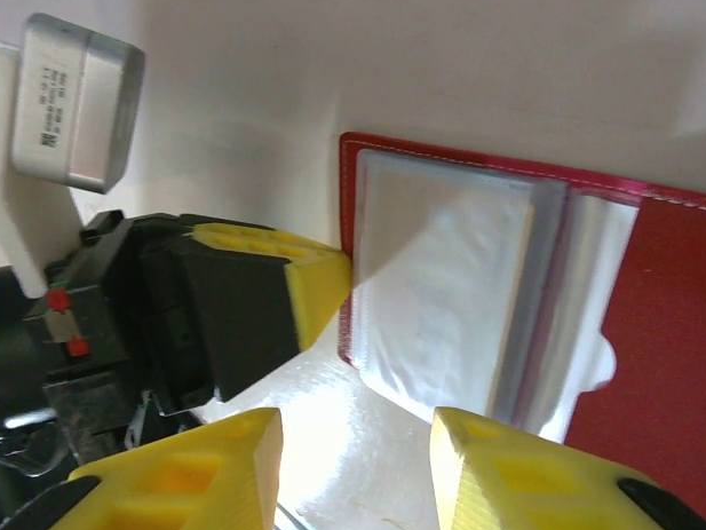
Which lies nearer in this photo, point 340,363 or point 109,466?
point 109,466

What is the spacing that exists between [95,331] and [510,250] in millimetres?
118

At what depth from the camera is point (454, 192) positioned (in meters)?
0.14

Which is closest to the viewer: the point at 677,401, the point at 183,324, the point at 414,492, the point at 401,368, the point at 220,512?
the point at 220,512

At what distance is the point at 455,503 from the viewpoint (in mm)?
73

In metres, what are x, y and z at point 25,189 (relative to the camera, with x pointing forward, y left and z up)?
(0.138, 0.102, 0.024)

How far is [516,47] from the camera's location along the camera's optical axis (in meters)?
0.12

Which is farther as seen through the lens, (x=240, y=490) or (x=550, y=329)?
(x=550, y=329)

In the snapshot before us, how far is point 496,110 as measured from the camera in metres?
0.13

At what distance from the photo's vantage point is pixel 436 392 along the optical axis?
163 mm

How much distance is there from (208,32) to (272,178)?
0.07 m

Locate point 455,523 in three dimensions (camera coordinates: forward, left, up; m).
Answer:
(0.073, -0.017, -0.043)

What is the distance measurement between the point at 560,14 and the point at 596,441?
11.9cm

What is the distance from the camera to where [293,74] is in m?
0.18

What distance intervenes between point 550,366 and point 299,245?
10.0 centimetres

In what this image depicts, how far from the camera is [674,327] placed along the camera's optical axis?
111 mm

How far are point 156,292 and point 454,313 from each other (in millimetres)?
99

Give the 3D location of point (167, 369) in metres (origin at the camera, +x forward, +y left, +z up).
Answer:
(0.156, 0.065, -0.036)

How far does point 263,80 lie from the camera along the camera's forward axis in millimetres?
194

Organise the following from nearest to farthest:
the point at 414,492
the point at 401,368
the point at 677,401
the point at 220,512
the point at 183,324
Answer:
the point at 220,512, the point at 677,401, the point at 183,324, the point at 401,368, the point at 414,492

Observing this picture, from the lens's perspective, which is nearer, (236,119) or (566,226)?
(566,226)

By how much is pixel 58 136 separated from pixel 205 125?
11.6cm

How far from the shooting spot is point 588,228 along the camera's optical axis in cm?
12.3
